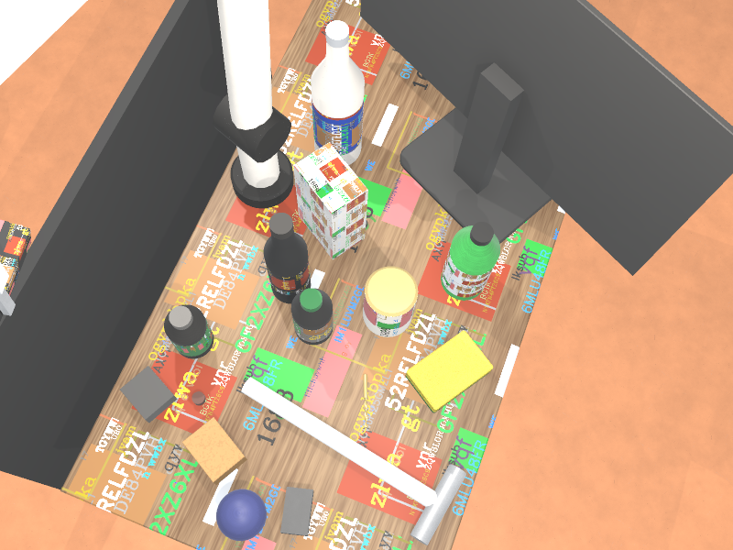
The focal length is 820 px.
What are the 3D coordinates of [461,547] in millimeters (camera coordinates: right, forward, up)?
(198, 1704, -568)

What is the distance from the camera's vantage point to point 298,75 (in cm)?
137.1

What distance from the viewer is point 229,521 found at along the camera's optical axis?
1060 mm

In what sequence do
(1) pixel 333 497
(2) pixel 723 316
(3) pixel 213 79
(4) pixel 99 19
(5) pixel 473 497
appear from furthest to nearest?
(4) pixel 99 19 → (2) pixel 723 316 → (5) pixel 473 497 → (3) pixel 213 79 → (1) pixel 333 497

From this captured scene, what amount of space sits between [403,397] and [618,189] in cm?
42.0

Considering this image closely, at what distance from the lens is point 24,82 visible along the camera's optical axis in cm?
205.9

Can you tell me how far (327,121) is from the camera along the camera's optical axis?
3.890 ft

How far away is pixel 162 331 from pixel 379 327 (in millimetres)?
323

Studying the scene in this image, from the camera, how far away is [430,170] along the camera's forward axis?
1.305 meters

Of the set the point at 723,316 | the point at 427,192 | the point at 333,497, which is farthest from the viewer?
the point at 723,316

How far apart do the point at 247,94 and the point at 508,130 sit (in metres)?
0.367

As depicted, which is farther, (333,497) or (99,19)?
(99,19)

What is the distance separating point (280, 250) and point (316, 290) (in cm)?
7.7

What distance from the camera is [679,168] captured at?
2.981 feet

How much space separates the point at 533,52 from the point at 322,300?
41.5 centimetres

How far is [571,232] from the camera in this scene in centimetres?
196.2

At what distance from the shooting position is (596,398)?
1823 mm

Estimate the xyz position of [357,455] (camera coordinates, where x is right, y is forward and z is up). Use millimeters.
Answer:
(-12, 1131, -249)

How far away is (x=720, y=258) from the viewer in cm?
195.0

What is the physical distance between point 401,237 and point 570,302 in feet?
2.504

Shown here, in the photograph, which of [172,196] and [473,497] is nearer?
[172,196]

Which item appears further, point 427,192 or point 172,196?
point 172,196

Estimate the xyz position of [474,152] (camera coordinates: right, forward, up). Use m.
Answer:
(0.159, 1.210, 0.181)
